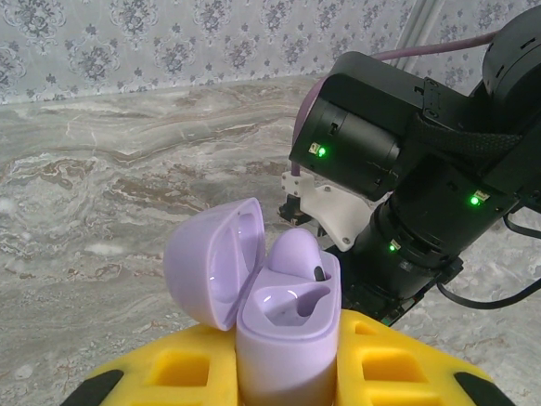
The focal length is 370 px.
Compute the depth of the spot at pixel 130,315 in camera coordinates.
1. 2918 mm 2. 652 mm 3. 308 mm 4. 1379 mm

3. 308 mm

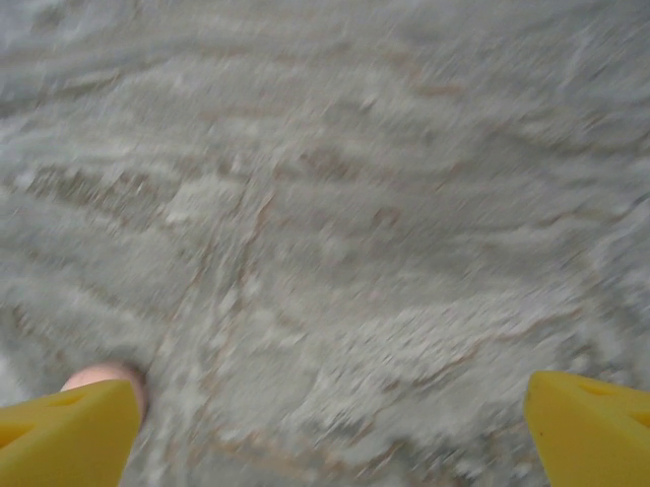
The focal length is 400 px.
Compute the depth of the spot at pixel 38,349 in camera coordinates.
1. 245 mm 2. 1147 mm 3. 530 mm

1. 245 mm

